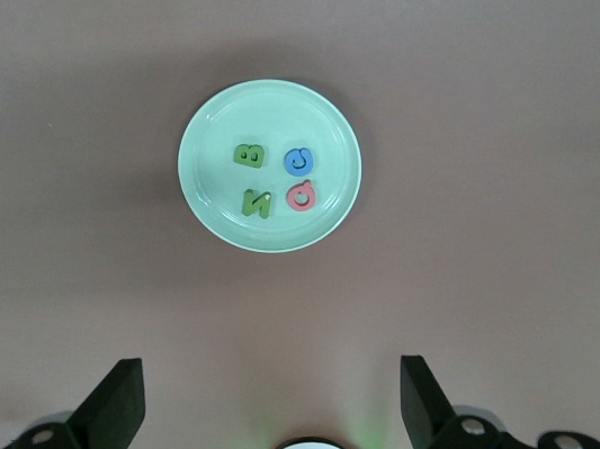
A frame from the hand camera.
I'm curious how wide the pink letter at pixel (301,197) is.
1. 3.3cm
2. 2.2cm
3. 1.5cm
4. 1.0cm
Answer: 1
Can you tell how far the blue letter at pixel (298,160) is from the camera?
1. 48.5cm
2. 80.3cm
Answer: 1
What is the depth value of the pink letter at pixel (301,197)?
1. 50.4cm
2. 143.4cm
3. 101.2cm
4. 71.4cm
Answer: 1
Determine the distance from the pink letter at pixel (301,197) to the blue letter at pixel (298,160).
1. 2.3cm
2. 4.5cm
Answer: 2
